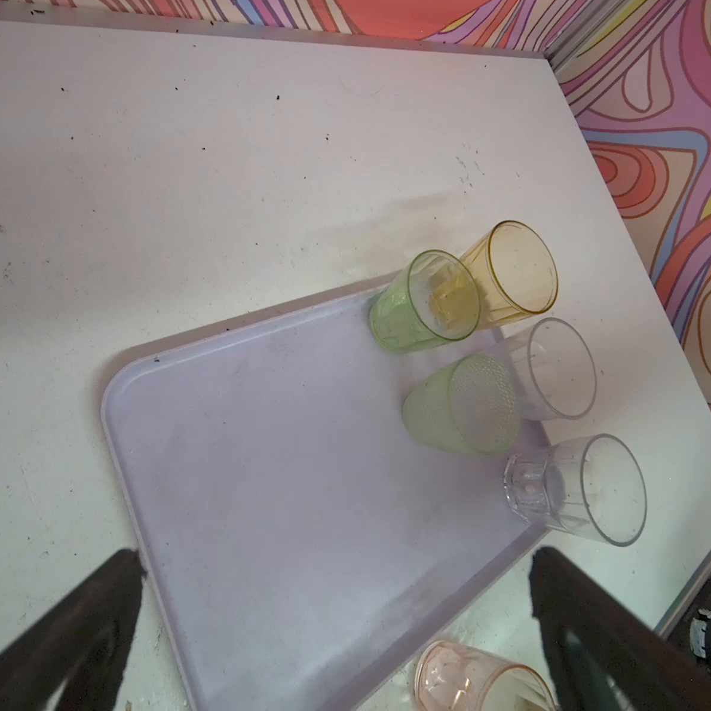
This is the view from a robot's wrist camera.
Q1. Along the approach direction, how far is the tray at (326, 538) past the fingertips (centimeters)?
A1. Approximately 15.6 cm.

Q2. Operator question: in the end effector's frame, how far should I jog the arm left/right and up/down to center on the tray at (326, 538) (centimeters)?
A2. 0.4 cm to the left, then 17.8 cm down.

